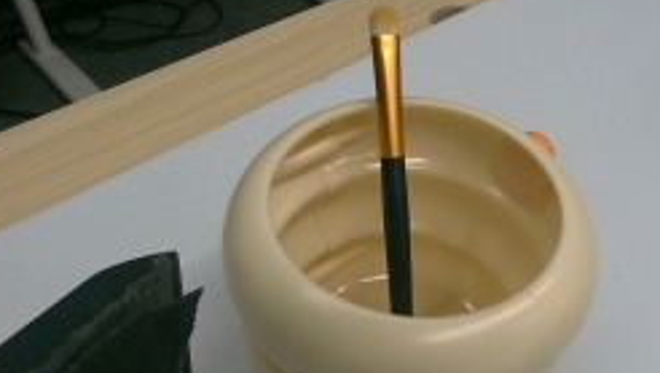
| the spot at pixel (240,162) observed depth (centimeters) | 31.8 |
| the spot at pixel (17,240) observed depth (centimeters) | 28.2 |
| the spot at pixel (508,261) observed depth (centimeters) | 19.9 |
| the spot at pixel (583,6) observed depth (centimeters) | 43.5 |
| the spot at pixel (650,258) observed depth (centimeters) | 26.5 |
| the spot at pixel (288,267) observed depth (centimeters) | 14.2 |
